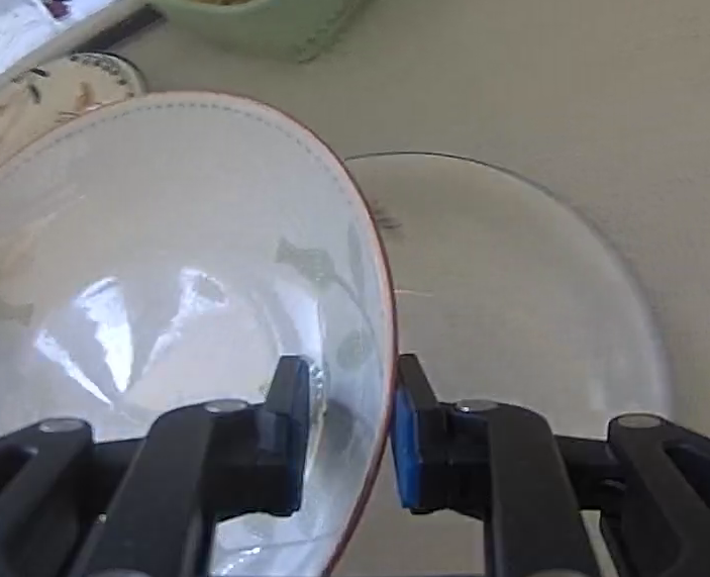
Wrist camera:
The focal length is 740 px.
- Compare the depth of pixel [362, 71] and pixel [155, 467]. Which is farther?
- pixel [362, 71]
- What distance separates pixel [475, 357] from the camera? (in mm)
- 255 mm
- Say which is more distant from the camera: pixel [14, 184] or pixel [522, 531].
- pixel [14, 184]
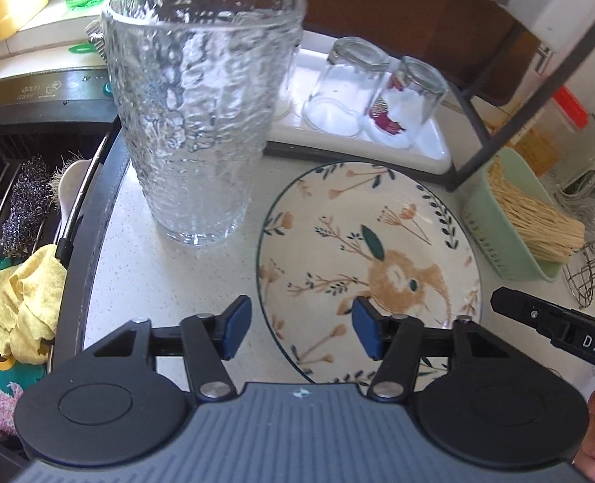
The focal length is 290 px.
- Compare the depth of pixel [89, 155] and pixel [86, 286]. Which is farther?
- pixel [89, 155]
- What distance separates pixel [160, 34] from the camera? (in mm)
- 66 mm
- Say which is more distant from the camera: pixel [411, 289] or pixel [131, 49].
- pixel [411, 289]
